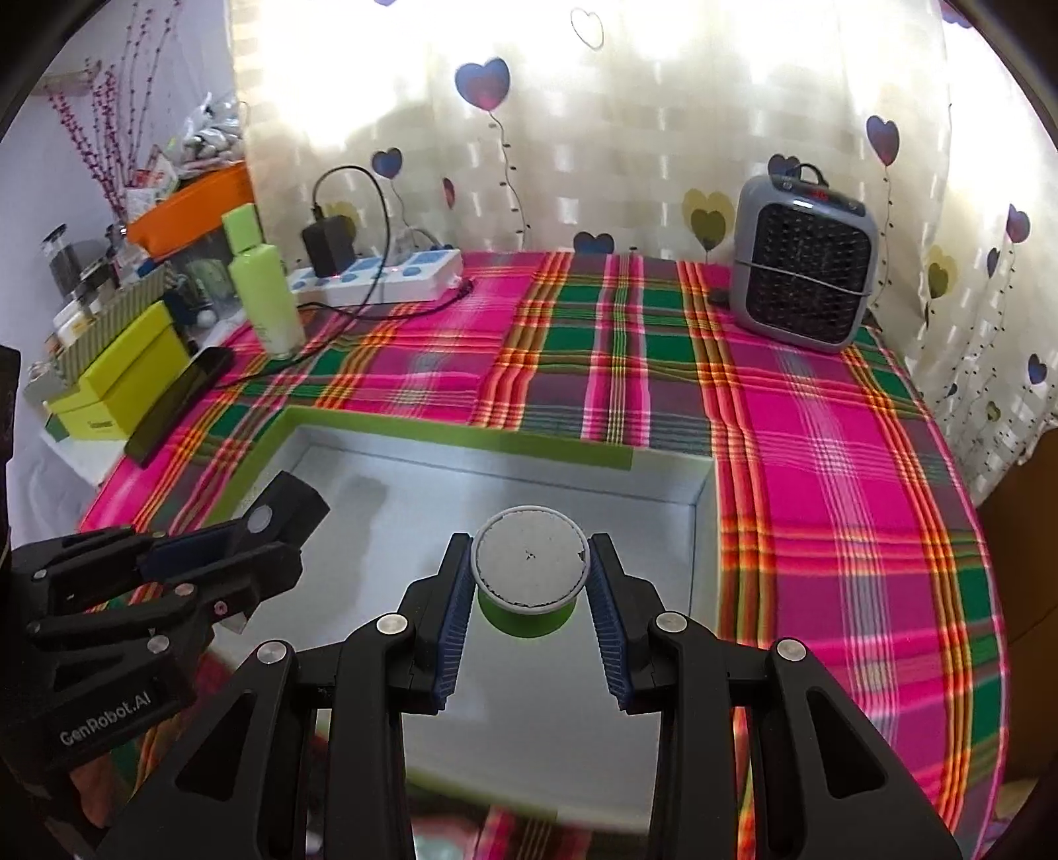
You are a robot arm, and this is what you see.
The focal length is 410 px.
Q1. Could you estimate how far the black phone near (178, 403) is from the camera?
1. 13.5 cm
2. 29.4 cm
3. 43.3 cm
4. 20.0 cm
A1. 2

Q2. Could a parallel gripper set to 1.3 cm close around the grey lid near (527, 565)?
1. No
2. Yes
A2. 1

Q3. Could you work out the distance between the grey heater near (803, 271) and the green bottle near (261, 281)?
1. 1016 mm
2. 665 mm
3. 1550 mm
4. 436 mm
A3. 4

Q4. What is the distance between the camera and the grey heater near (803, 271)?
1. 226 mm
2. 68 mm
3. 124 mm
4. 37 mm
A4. 1

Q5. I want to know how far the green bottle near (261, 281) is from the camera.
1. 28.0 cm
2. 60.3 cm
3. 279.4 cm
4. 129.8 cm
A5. 1

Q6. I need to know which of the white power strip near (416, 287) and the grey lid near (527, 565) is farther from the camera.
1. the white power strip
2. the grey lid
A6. 1

